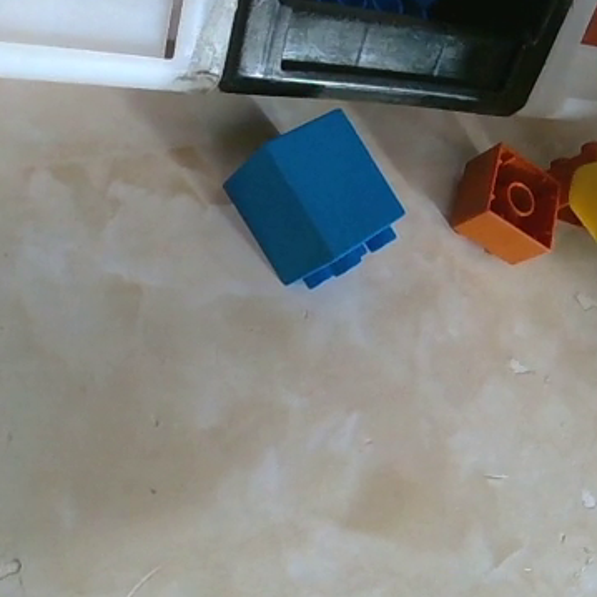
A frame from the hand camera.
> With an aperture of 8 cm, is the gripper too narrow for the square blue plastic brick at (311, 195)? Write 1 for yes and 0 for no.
0
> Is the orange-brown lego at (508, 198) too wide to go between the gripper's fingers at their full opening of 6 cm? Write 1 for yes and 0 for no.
0
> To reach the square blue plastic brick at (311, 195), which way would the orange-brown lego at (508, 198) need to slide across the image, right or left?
left
